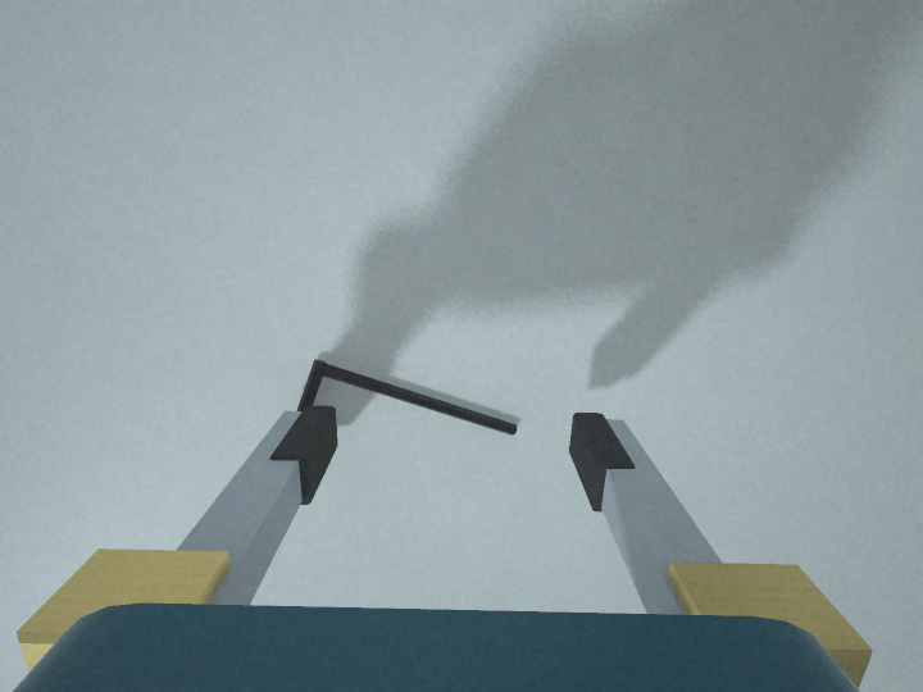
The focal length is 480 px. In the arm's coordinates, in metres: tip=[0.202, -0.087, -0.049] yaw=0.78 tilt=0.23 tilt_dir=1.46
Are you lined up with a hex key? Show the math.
Hex key: at (396, 394)
Where the gripper would land: (447, 415)
Offset right in the picture ≈ -0.017 m
Offset up in the picture ≈ 0.010 m
Picture right, in the arm's axes = (cos(yaw), sin(yaw)) = (cos(0.78), sin(0.78)) = (0.711, 0.703)
Picture up, in the arm's axes = (-sin(yaw), cos(yaw)) = (-0.703, 0.711)
Move = offset right × picture right + offset up × picture up = -0.017 × (0.711, 0.703) + 0.010 × (-0.703, 0.711) = (-0.019, -0.005) m
Target = tip + move = (0.202, -0.087) + (-0.019, -0.005) = (0.183, -0.092) m
Length of the move = √((-0.019)² + (-0.005)²) = 0.01965 m
Lined up (within 0.02 m)? 0.01965 < 0.02, so yes
